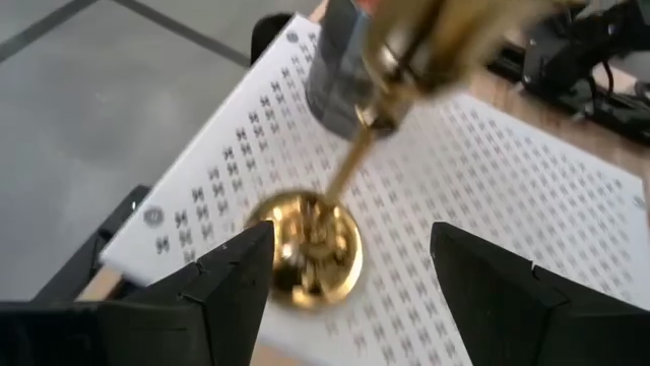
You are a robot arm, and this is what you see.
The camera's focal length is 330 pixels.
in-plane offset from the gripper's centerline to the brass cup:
1.4 cm to the left, 3.7 cm down
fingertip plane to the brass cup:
5.2 cm
